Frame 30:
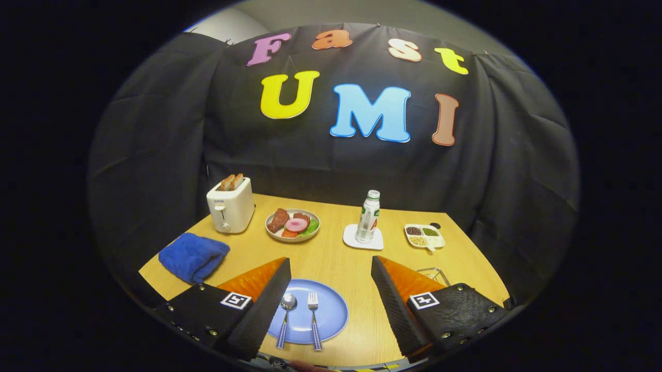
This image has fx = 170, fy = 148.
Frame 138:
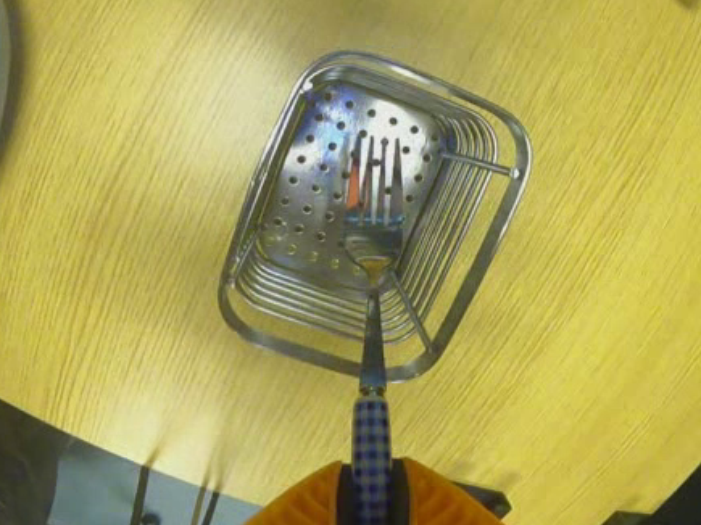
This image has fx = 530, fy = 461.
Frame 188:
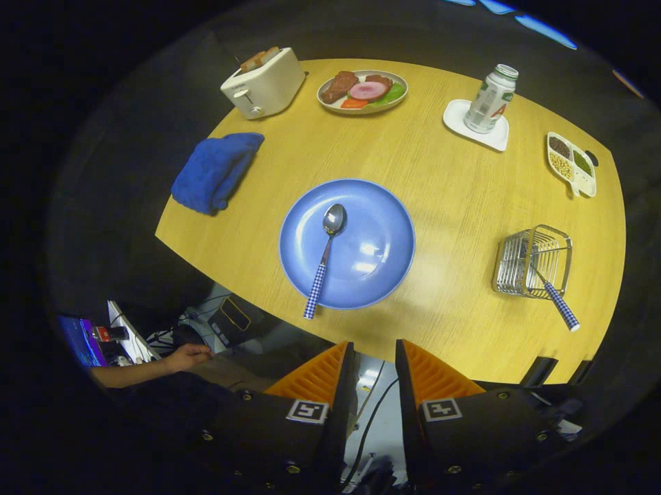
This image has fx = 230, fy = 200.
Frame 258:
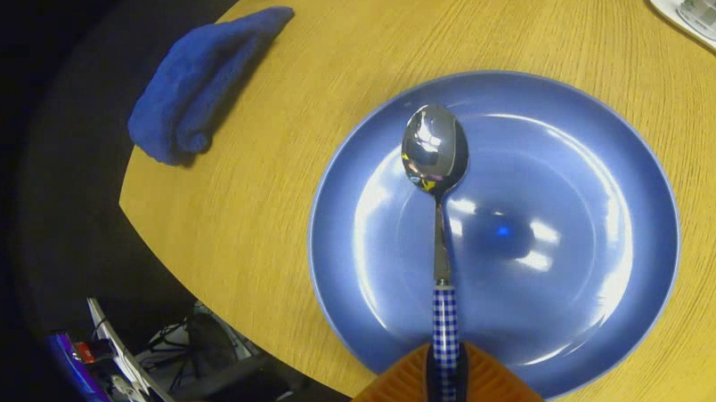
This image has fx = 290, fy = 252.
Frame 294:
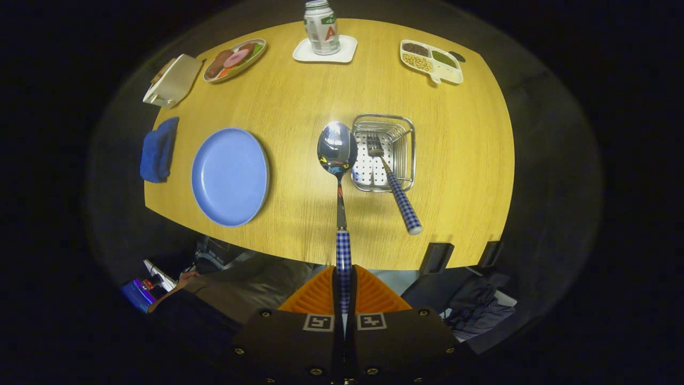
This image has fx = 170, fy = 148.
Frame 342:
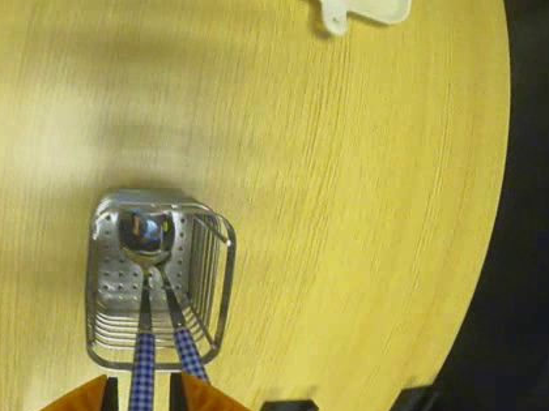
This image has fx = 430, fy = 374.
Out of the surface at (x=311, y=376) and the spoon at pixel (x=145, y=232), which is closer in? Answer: the spoon at pixel (x=145, y=232)
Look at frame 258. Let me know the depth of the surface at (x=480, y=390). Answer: 7.7 cm
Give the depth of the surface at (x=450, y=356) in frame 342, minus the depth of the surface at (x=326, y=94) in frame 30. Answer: -17.2 cm
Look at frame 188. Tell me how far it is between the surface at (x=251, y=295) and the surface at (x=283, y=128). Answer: 41.2 cm
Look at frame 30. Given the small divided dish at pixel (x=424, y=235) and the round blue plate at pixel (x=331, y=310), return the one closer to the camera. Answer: the round blue plate
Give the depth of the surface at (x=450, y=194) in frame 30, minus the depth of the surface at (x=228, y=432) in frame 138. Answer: 43.7 cm
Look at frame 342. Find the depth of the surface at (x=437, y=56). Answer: 37.8 cm
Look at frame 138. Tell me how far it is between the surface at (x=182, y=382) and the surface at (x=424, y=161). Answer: 19.0 cm
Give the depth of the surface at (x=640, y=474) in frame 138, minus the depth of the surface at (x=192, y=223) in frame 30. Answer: -48.1 cm
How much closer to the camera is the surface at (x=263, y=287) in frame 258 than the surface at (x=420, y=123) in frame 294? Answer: 5.8 cm
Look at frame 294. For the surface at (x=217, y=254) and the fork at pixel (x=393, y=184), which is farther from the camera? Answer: the surface at (x=217, y=254)
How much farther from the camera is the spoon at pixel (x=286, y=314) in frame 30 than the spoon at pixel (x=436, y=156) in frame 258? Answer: 10.2 cm
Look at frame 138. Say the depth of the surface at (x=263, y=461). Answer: 30.1 cm
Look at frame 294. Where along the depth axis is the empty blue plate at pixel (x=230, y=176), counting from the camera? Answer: 30.0 cm
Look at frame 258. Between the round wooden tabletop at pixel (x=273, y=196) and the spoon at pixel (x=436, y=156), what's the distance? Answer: 13.0 cm
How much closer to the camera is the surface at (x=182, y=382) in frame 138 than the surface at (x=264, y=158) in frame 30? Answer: 50.8 cm
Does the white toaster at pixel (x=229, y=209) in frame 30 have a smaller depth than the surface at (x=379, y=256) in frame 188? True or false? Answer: false
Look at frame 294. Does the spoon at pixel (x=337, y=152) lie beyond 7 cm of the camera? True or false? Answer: true
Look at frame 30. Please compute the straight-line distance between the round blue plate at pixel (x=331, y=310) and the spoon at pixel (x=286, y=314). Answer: 9.8 cm
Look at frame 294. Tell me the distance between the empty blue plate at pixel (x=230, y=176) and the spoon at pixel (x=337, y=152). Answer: 26.8 cm
